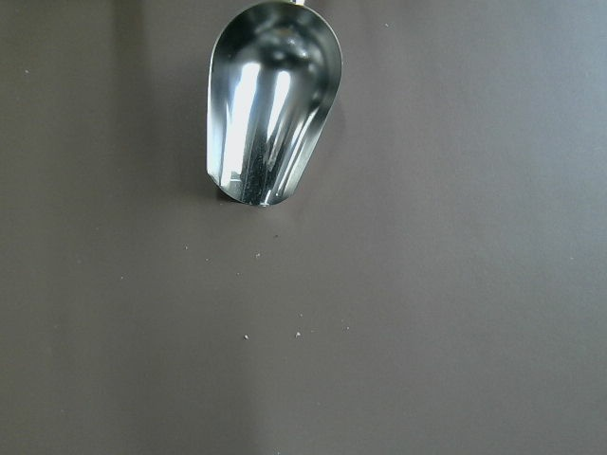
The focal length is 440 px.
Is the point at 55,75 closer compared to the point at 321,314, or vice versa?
the point at 321,314

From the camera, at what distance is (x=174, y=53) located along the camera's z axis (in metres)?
0.364

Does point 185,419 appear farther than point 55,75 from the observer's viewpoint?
No

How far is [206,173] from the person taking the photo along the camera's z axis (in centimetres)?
35.0

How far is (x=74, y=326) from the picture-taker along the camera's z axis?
1.097 ft

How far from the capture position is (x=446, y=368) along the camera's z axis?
1.090ft

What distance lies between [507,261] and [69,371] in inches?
13.63

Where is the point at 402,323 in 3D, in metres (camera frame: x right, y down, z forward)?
(0.075, 0.075, 0.336)

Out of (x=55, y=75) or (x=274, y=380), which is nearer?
(x=274, y=380)

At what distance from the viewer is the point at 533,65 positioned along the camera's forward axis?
36.4 cm

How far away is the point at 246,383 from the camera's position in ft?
1.082

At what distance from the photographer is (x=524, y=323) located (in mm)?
337

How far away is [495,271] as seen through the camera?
34.2cm

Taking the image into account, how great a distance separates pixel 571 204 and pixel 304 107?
225 mm

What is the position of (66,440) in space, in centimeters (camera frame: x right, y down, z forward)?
(-17.6, 15.9, 32.3)

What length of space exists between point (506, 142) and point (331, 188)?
14.7 cm

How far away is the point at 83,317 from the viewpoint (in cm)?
33.5

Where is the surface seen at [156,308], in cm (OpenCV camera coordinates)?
(-11.3, 6.3, 33.6)

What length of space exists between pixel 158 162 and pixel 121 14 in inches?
5.24

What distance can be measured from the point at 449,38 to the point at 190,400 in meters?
0.356

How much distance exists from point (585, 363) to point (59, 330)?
1.319ft
